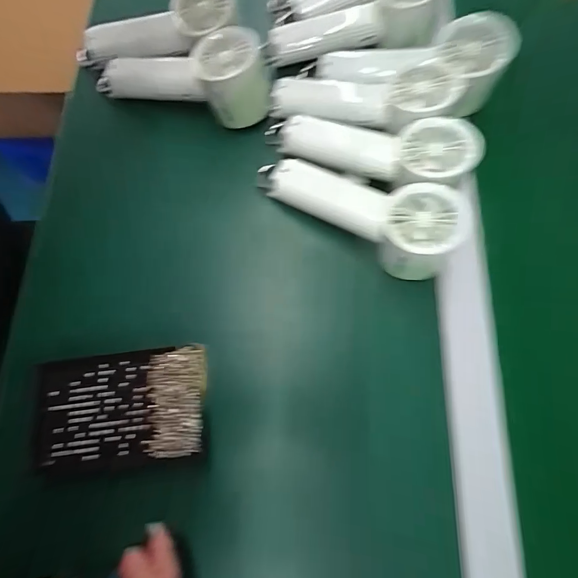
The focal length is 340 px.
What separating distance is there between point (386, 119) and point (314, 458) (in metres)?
0.554

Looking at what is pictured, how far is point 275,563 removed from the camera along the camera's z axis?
0.455m

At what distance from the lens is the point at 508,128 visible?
589 mm

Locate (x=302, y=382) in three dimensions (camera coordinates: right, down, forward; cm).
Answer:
(2.8, 19.7, 71.0)

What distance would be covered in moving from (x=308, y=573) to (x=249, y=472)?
18.3 centimetres

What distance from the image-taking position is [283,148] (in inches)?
13.54

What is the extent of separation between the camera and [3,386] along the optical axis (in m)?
0.368

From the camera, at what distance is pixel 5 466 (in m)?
0.338

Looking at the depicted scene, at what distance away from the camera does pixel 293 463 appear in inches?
23.76

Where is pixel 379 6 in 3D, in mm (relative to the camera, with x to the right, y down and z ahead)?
(91, -283, 339)

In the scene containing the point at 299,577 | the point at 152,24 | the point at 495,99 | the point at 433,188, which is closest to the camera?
the point at 433,188

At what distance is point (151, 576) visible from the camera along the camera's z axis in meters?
0.161

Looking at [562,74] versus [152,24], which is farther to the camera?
[562,74]

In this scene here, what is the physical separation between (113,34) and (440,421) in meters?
0.727

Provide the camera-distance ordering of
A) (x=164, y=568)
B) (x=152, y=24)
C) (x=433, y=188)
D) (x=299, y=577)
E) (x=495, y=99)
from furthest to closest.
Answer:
(x=495, y=99)
(x=299, y=577)
(x=152, y=24)
(x=433, y=188)
(x=164, y=568)

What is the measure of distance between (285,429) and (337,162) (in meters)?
0.513

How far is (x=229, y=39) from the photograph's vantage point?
315mm

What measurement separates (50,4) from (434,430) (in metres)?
0.874

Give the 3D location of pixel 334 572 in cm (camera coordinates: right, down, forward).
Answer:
(6.0, 37.0, 44.1)

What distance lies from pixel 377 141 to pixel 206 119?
0.634ft

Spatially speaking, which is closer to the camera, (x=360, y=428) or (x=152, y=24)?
(x=152, y=24)

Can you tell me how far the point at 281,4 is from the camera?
39.9 centimetres

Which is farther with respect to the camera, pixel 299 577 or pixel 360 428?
pixel 360 428
